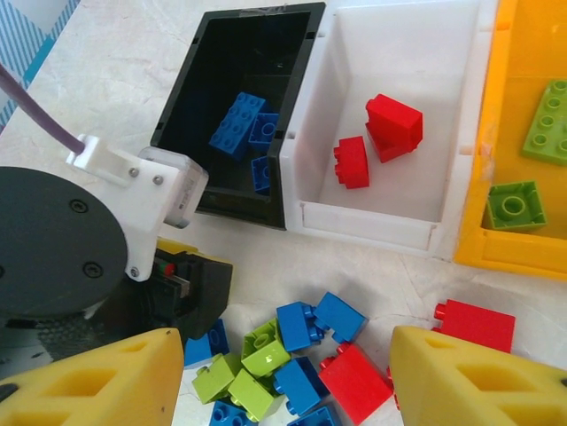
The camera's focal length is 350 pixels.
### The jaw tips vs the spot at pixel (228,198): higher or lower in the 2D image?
lower

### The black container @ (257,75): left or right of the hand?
left

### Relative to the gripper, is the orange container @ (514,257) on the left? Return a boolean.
false

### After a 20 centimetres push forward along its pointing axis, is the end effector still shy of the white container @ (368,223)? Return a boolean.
false

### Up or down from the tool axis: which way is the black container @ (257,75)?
up

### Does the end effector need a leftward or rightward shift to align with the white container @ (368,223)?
right

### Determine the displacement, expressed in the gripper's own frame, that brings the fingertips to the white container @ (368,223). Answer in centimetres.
6.0 centimetres right, then 4.1 centimetres down, then 14.9 centimetres forward

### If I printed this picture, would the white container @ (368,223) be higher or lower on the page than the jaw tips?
higher

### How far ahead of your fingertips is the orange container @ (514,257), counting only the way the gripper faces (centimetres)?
11.1 centimetres

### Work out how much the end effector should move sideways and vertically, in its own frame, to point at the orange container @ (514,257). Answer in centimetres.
14.2 centimetres right, then 4.5 centimetres down

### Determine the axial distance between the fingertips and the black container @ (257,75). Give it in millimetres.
338 millimetres

